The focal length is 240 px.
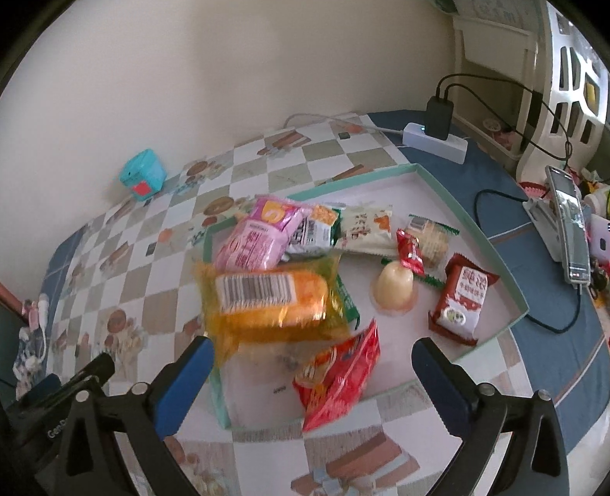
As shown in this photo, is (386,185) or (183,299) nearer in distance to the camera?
(183,299)

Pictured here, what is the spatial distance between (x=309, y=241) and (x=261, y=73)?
37.9cm

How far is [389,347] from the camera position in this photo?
0.182m

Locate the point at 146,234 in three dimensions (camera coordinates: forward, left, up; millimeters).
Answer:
(359, 282, 30)

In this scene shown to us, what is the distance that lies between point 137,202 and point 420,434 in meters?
0.638

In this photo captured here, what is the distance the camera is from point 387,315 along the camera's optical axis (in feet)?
0.657

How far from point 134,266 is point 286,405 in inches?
12.69

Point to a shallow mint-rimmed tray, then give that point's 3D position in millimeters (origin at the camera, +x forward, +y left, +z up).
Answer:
(473, 224), at (210, -181, 30)

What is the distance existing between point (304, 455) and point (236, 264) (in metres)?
0.173

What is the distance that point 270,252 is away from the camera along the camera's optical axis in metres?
0.203

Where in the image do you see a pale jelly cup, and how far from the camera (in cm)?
[393, 288], 18.5 cm

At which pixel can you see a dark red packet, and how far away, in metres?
(461, 297), 0.169 metres

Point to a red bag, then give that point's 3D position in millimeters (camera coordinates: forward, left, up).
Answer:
(341,375), at (116, -20, -69)

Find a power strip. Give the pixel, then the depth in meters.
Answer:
[434,142], 0.326 meters

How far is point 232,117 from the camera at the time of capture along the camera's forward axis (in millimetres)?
433

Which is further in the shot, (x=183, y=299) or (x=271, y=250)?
(x=183, y=299)

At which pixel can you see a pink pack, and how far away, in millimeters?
(256, 235), 205 millimeters

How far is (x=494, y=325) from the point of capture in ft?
0.547

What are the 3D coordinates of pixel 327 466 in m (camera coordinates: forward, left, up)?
(0.129, -0.017, -0.172)

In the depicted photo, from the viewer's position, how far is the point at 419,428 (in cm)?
13.4

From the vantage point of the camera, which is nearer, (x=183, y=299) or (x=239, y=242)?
(x=239, y=242)

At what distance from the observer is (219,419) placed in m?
0.161

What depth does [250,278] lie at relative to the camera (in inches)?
5.81
